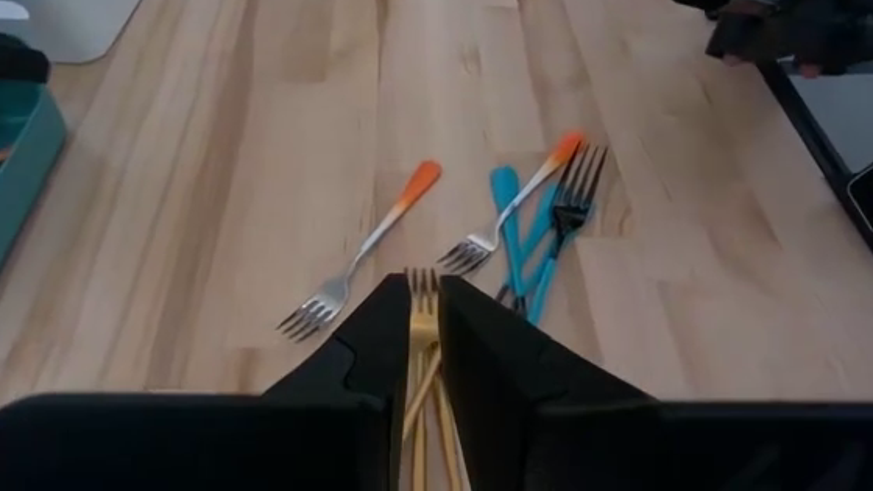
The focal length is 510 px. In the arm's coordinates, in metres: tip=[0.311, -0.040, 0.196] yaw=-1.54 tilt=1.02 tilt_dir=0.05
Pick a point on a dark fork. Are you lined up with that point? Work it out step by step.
Dark fork: pixel (579, 183)
Where the gripper would land if lowered straight down: (415, 487)
Gap right in the picture ≈ 0.129 m
Gap up in the picture ≈ 0.199 m
Picture right, in the arm's axes = (cos(yaw), sin(yaw)) = (cos(-1.54), sin(-1.54)) = (0.031, -1.000)
Picture up, in the arm's axes = (-sin(yaw), cos(yaw)) = (1.000, 0.031)
Move = gap right × picture right + gap up × picture up = 0.129 × (0.031, -1.000) + 0.199 × (1.000, 0.031) = (0.203, -0.123) m
Goal = tip + move = (0.311, -0.040) + (0.203, -0.123) = (0.514, -0.163) m
Distance to move = √(0.203² + (-0.123)²) = 0.237 m
Lined up (within 0.02 m)? 0.237 ≥ 0.02, so no
